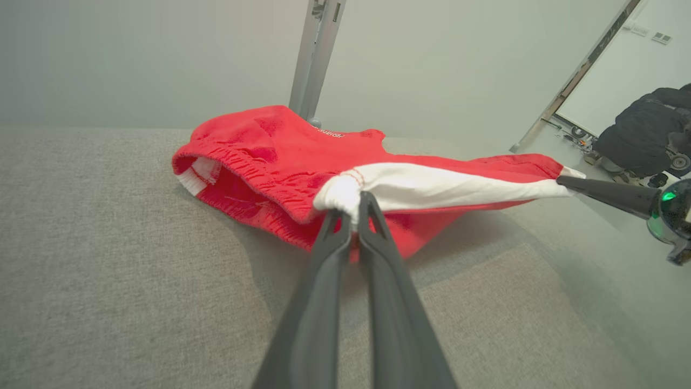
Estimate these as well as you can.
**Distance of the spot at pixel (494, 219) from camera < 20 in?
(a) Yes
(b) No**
(a)

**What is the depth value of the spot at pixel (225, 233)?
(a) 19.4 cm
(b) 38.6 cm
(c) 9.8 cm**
(a)

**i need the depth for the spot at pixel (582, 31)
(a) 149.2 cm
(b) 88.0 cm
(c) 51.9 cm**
(b)

